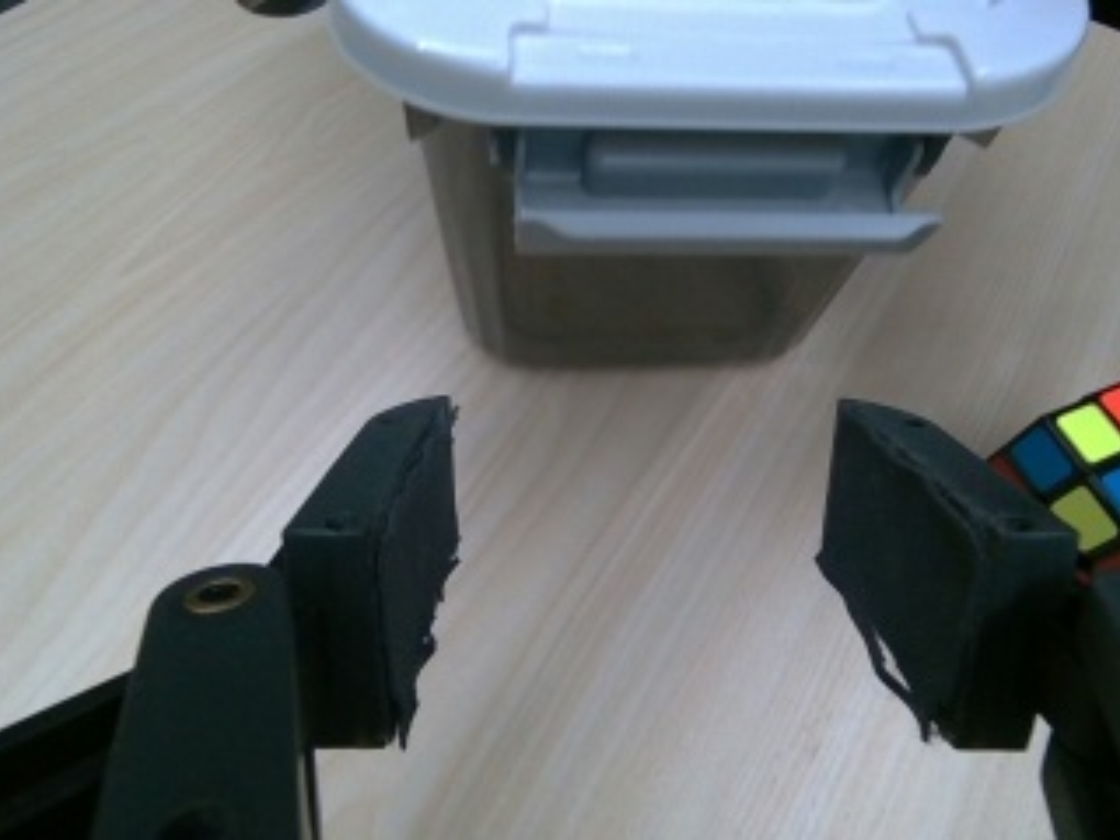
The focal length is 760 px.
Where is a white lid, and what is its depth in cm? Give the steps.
Location: (785, 64)
Edge pixels: (355, 66), (1065, 66)
Size in the image = 1065 - 355 = 710 px
True size ≈ 14.7 cm
Depth = focal length × true size / size in the image = 760 × 14.7 / 710 = 15.7 cm
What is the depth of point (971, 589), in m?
0.070
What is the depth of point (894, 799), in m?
0.205
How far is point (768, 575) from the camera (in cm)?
23.6
